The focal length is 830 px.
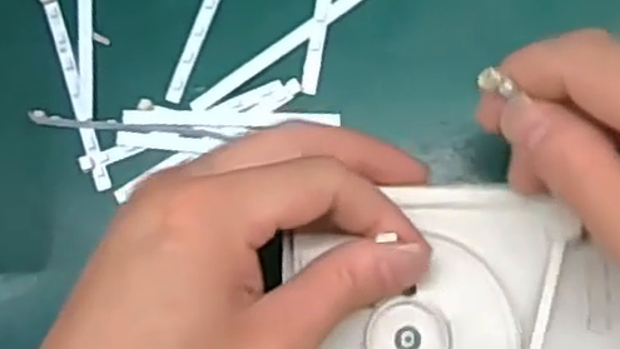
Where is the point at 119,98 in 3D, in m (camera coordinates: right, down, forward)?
(-0.079, -0.031, 0.353)

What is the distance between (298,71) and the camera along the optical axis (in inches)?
13.51

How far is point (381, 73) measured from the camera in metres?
0.341

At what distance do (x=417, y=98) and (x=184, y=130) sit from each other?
0.096 meters

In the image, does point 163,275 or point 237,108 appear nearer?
point 163,275

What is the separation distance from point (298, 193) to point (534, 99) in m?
0.075

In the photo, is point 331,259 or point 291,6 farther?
point 291,6

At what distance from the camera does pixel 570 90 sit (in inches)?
9.11

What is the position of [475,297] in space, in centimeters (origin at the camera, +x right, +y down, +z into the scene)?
(5.7, 4.2, 28.4)

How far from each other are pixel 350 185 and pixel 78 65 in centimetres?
15.4

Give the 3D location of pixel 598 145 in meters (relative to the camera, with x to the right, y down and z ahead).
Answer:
(0.081, -0.008, 0.232)

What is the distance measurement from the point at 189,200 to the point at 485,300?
11.0 centimetres

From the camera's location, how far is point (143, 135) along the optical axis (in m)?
0.348

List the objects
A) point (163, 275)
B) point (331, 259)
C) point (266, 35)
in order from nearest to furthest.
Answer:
1. point (163, 275)
2. point (331, 259)
3. point (266, 35)

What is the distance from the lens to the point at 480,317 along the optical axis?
0.283 m

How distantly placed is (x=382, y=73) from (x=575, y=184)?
126 mm

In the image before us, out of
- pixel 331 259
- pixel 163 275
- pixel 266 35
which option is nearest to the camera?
pixel 163 275

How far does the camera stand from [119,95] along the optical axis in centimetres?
35.3

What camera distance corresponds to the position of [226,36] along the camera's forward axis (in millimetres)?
351

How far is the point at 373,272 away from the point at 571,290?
0.226ft

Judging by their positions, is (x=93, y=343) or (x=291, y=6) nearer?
(x=93, y=343)

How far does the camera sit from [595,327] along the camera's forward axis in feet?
0.892

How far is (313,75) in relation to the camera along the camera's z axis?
342 mm
